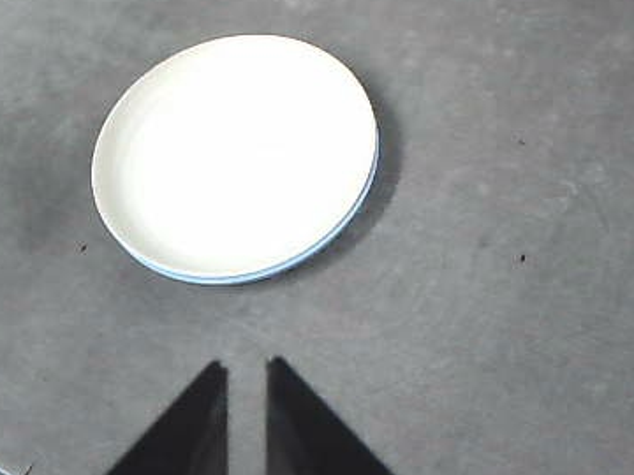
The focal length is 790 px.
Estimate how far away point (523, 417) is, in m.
0.43
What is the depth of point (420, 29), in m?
0.60
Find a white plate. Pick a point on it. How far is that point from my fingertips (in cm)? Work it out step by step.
Where the fingertips would meet: pixel (249, 386), depth ~ 12.3 cm
White plate: pixel (235, 159), depth ~ 56.8 cm
Ahead = object depth - fingertip depth = 56.8 - 12.3 = 44.5 cm
Right of the fingertips ~ -0.7 cm
Down from the fingertips ~ -5.6 cm
Total distance = sqrt(ahead**2 + right**2 + down**2) = sqrt(44.5**2 + (-0.7)**2 + (-5.6)**2) = 44.9 cm
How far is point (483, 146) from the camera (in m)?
0.53
